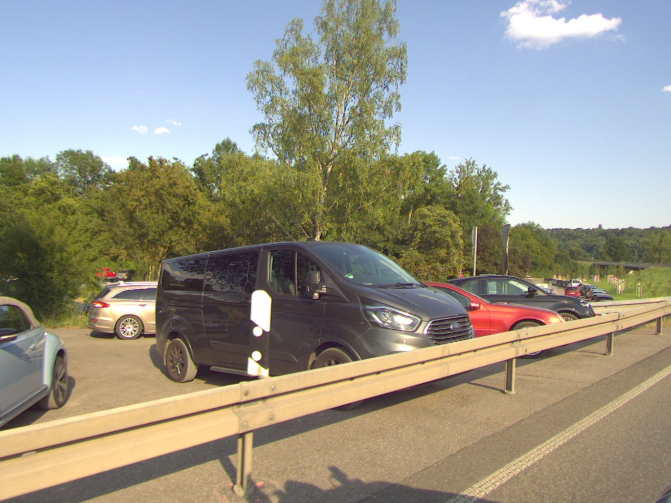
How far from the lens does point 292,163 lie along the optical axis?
25.1 m

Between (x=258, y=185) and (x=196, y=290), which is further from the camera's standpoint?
(x=258, y=185)

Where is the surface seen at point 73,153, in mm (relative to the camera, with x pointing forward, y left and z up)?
(68130, 38712, 13977)

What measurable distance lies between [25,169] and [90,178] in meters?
9.09

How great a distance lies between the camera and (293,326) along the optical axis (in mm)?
5826

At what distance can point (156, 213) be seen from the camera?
85.5 ft

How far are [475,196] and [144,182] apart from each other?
50.6 meters

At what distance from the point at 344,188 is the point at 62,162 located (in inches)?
2488

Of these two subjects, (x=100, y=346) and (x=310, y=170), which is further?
(x=310, y=170)

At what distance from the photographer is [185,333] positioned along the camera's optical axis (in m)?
7.43

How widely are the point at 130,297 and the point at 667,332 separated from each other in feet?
42.4

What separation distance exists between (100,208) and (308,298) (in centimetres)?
2566

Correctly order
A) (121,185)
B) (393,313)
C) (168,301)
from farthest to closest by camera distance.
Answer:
1. (121,185)
2. (168,301)
3. (393,313)

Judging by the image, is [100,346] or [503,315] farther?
[100,346]

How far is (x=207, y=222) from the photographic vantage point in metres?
27.4

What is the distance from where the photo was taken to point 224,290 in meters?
6.84

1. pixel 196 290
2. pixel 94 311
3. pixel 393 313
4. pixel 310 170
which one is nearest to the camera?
pixel 393 313

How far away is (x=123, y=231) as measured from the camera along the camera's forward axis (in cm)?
2695

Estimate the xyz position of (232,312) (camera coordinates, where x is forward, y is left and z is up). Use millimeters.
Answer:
(6652, 1441, -821)

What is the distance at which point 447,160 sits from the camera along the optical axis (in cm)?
7210

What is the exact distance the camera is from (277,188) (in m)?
25.4

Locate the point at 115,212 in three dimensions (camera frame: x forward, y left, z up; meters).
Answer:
(25.19, 11.92, 2.06)

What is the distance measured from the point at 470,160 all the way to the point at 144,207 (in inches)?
2616
